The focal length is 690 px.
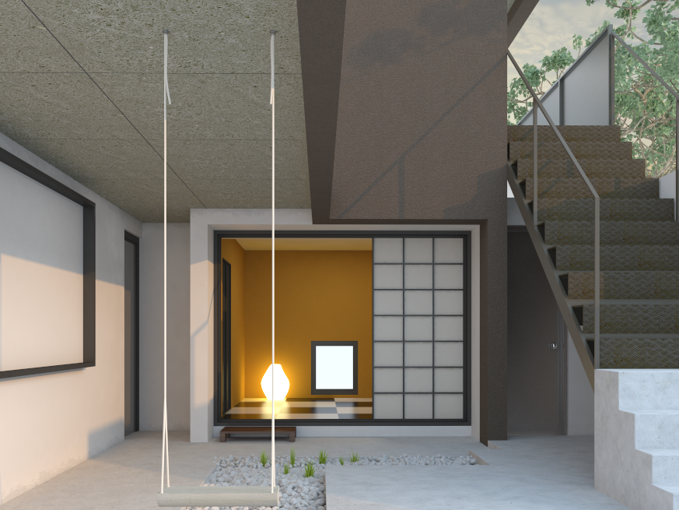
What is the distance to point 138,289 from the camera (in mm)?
7165

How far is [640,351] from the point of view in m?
4.19

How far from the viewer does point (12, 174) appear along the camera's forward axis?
13.8ft

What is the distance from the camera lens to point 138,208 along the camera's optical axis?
6.47 m

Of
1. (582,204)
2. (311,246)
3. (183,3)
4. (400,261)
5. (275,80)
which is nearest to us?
(183,3)

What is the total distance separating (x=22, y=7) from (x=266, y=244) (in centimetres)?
648

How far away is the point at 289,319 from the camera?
9549mm

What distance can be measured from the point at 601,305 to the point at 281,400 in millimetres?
5440

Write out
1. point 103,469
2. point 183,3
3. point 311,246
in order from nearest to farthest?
point 183,3 → point 103,469 → point 311,246

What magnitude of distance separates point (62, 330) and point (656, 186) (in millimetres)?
4841

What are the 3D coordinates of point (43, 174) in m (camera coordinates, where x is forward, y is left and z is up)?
(4.45, 1.89, 0.51)

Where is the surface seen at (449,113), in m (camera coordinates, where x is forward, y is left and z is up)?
(6.35, -0.98, 1.25)

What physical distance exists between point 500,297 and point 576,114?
2.80 metres

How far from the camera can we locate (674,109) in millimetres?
11259

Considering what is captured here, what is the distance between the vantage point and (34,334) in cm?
440

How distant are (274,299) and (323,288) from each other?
0.69 m

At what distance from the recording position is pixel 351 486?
13.5 ft

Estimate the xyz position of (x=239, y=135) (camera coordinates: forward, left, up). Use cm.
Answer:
(418, 60, 70)

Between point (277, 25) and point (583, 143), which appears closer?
point (277, 25)

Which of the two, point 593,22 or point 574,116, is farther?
point 593,22

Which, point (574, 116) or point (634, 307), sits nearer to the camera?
point (634, 307)

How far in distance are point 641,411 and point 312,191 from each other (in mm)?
2647

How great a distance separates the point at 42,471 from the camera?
4465 millimetres
